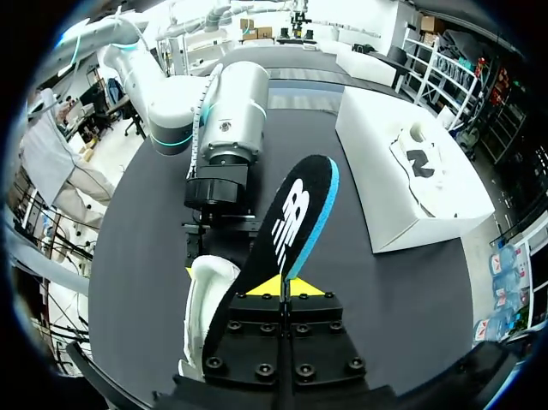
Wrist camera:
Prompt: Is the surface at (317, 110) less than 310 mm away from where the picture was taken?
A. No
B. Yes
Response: A.

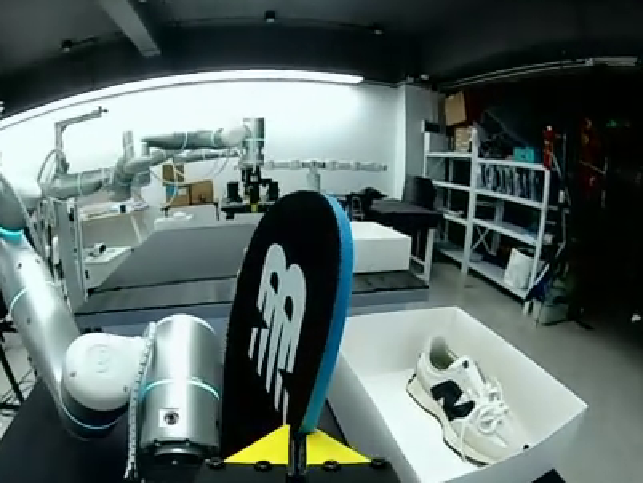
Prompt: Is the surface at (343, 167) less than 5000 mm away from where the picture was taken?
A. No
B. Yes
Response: B.

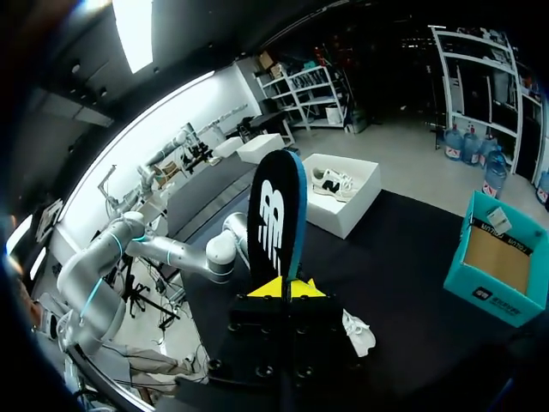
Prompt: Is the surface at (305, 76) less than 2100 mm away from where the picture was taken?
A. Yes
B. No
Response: B.

